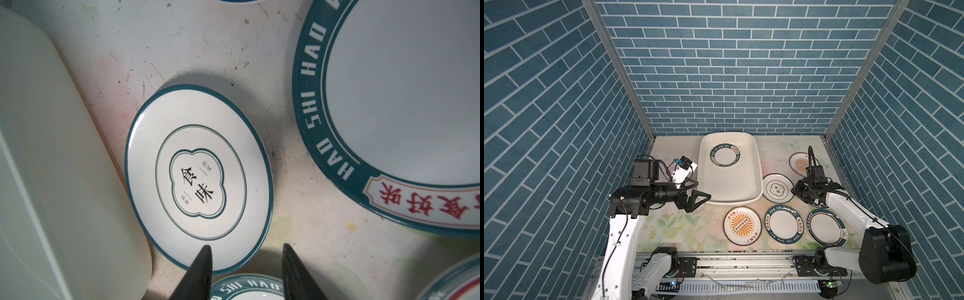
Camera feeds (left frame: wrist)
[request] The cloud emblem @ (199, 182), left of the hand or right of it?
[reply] left
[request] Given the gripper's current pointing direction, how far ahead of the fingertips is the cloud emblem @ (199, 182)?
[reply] 0.090m
